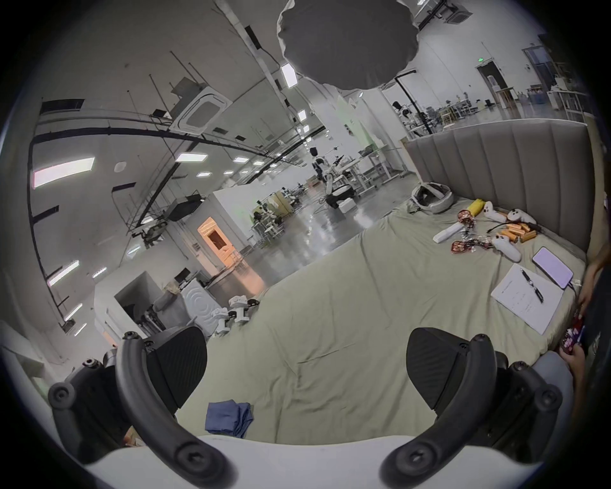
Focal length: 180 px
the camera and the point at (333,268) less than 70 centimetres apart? no
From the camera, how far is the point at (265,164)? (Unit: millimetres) 7605 millimetres
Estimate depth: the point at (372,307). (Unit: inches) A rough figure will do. 24 inches
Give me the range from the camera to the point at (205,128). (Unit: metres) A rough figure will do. 2.94 metres
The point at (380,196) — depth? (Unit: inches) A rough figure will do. 124 inches
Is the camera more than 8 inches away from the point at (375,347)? yes
